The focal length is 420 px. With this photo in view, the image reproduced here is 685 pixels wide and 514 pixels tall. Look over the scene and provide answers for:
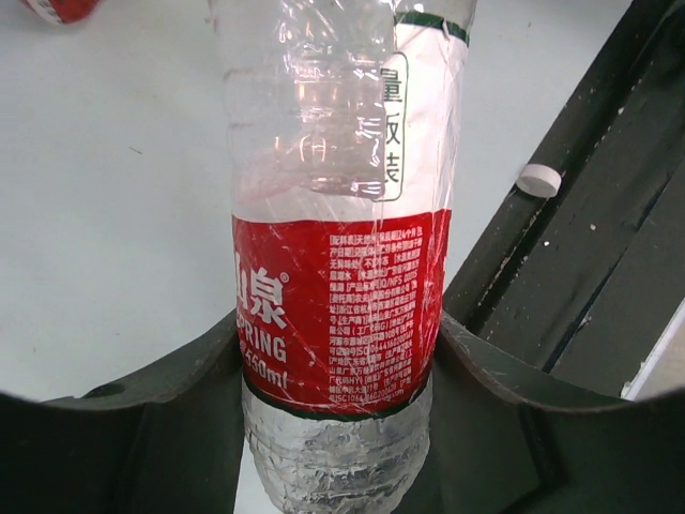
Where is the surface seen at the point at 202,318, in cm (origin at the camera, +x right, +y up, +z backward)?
(-9.7, -3.9, -28.2)

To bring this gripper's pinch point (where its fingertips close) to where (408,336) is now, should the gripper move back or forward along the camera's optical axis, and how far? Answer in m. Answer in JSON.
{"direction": "back", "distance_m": 0.057}

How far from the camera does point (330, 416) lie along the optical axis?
0.09m

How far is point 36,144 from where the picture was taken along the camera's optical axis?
274 millimetres

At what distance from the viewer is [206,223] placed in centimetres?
28.3

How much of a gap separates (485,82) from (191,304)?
0.848ft

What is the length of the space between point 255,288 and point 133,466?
0.125 ft

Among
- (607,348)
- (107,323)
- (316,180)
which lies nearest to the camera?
(316,180)

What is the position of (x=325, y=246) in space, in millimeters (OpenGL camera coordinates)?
(-4, 2, -78)

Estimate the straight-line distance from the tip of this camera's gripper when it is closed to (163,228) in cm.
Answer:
18.3

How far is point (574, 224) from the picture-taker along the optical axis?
0.30m

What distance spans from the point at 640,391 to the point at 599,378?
1.35 inches

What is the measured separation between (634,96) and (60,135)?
40.4 cm

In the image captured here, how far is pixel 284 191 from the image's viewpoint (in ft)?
0.25

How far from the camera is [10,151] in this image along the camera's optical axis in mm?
273

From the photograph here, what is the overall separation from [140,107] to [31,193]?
91 millimetres

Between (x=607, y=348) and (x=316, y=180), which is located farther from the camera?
(x=607, y=348)

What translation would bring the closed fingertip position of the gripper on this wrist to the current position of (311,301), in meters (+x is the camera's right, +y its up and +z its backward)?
(-0.005, 0.010, 0.067)

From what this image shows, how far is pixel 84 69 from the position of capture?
277 mm

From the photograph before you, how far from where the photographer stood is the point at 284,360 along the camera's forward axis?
0.09 meters

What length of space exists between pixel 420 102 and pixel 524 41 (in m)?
0.29

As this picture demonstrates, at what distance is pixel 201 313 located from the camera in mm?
282

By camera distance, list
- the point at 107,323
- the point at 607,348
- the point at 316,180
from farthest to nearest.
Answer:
1. the point at 607,348
2. the point at 107,323
3. the point at 316,180

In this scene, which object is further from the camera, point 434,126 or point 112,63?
point 112,63

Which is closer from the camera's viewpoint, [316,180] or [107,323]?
[316,180]

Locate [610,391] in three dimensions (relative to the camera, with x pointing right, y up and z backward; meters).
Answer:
(0.191, -0.095, -0.298)

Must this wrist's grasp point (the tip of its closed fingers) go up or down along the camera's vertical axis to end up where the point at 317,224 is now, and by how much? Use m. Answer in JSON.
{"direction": "up", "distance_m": 0.024}
